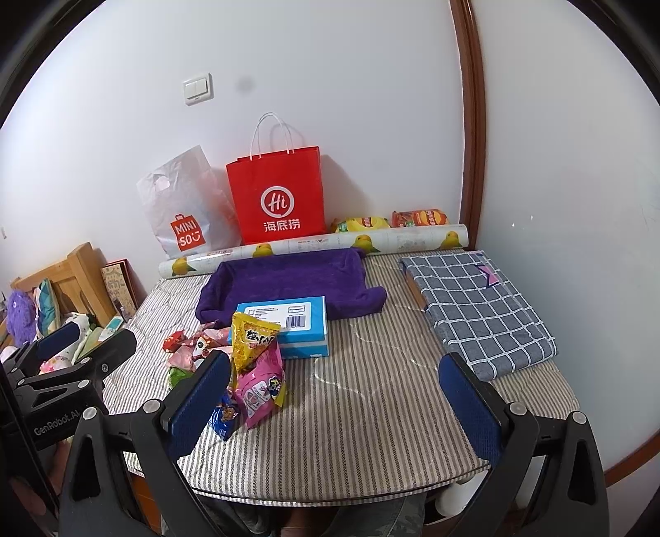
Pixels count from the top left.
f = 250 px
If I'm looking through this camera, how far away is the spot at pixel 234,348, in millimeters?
The spot at pixel 234,348 sits 322 mm from the camera.
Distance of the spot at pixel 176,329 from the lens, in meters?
From where the picture was taken, the spot at pixel 176,329 is about 0.463 m away.
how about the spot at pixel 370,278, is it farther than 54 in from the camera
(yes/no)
No
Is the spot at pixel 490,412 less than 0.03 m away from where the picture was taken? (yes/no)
No
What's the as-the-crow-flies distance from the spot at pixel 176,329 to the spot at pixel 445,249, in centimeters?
The spot at pixel 176,329 and the spot at pixel 445,249 sit about 69.5 cm from each other.
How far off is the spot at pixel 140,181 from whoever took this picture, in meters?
The spot at pixel 140,181 has a depth from the camera of 0.506 m.
